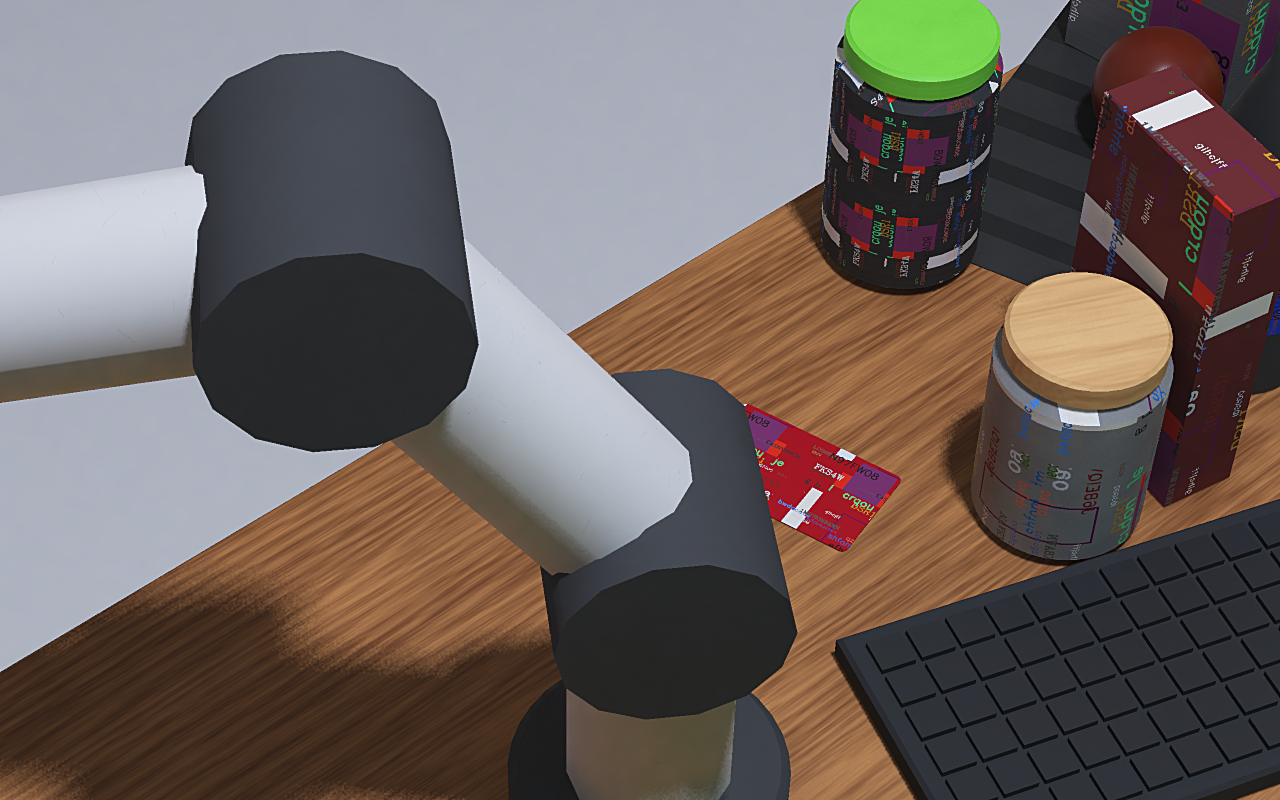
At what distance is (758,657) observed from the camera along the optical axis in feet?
3.216

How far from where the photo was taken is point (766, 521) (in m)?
0.980

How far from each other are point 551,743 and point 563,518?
200mm

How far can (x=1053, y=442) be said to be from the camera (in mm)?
1161

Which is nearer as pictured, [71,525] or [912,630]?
[912,630]

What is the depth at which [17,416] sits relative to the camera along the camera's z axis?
7.735ft

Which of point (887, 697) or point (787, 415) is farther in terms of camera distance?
point (787, 415)

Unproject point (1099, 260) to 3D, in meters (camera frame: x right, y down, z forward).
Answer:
(0.206, -0.062, 1.216)

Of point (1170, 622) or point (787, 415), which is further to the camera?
point (787, 415)

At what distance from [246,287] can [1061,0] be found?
2.077 meters

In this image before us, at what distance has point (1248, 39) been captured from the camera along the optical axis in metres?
1.400

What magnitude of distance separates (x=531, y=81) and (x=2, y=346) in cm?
183.4

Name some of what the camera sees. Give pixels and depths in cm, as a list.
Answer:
- jar [1072,415]: 115.0 cm

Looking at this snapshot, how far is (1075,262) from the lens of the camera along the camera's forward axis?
4.050ft

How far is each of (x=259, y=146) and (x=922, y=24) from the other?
49.6 centimetres

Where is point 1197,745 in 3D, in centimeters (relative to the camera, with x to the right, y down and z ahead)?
(23.2, 14.4, 113.2)

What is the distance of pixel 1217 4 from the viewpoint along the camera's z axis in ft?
4.536

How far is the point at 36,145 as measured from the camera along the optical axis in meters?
2.599
